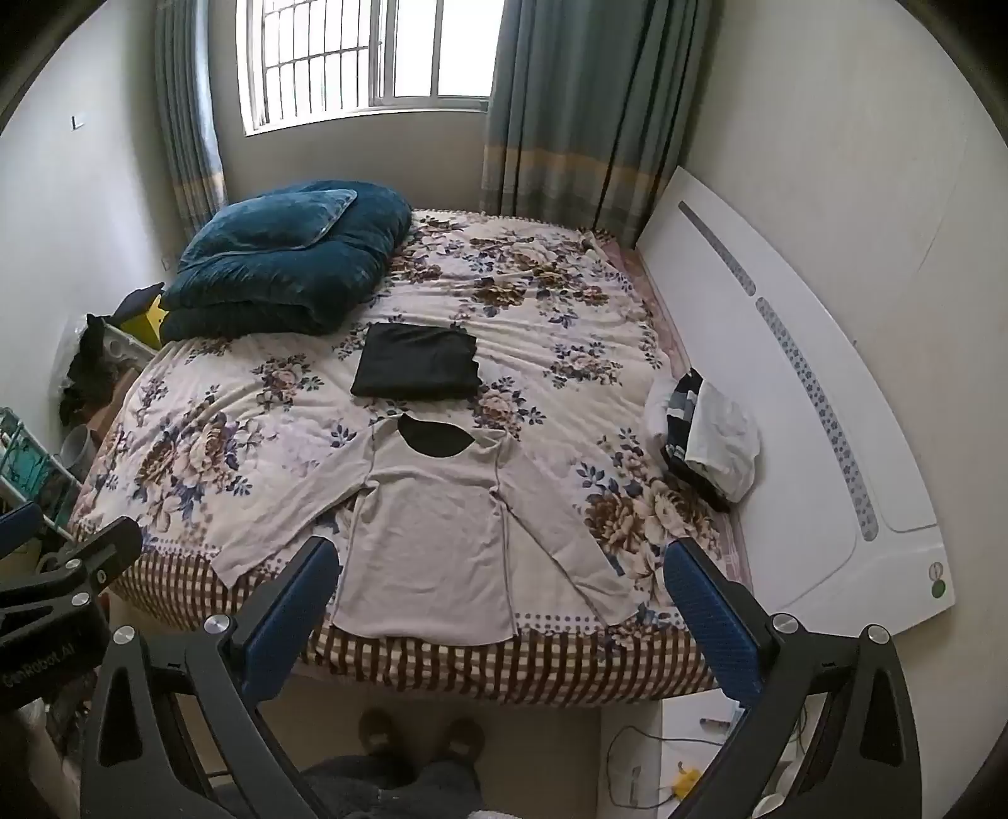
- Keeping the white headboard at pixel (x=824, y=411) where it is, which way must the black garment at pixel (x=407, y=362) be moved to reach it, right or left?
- right
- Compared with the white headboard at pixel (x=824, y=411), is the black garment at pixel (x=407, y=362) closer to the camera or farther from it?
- farther
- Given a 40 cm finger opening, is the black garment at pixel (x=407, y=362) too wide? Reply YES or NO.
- NO
